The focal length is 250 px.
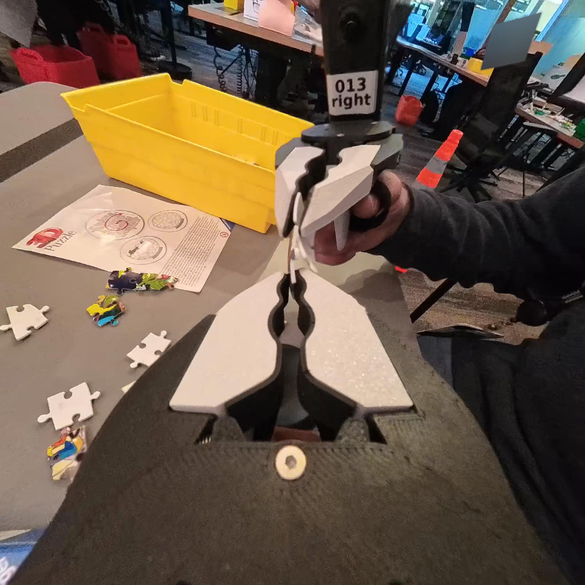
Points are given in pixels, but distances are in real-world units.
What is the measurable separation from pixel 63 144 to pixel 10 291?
1.039ft

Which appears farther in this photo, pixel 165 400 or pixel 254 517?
pixel 165 400

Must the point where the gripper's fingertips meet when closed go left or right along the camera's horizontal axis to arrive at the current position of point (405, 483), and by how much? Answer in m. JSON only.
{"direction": "right", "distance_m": 0.021}

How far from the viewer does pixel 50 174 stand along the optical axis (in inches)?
14.11

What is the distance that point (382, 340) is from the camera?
8.3 centimetres

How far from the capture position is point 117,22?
2268 mm

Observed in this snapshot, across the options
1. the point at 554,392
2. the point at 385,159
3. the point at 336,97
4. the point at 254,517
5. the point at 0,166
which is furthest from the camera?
the point at 0,166

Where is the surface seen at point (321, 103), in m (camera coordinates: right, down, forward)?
(0.253, -1.644, 2.134)

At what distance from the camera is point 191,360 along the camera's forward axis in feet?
0.247

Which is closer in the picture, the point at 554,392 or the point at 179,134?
the point at 554,392

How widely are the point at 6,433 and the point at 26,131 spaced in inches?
19.68

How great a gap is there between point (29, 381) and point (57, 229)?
7.54 inches

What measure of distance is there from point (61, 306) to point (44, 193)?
0.202 metres

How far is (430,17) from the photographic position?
4.178m

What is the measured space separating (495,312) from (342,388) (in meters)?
1.828

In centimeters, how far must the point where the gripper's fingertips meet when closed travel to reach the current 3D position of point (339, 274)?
22.5

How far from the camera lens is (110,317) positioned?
243 millimetres

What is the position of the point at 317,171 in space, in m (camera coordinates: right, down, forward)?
(0.017, -0.085, 0.173)

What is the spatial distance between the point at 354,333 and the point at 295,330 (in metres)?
0.200

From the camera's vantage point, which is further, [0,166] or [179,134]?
[179,134]

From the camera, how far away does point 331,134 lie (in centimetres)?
18.9

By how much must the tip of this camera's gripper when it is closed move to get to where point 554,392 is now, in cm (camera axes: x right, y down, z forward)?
(24.9, 10.5, 9.1)

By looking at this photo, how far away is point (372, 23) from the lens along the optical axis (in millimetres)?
159

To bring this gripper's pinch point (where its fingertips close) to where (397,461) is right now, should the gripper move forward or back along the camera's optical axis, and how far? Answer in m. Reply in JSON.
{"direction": "back", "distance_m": 0.094}

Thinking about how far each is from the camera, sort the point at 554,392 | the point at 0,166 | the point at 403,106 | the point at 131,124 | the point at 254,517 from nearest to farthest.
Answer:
the point at 254,517 < the point at 554,392 < the point at 131,124 < the point at 0,166 < the point at 403,106

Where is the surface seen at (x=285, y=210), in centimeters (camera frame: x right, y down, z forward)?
(-0.4, -4.4, 13.0)

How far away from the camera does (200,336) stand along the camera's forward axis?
84 mm
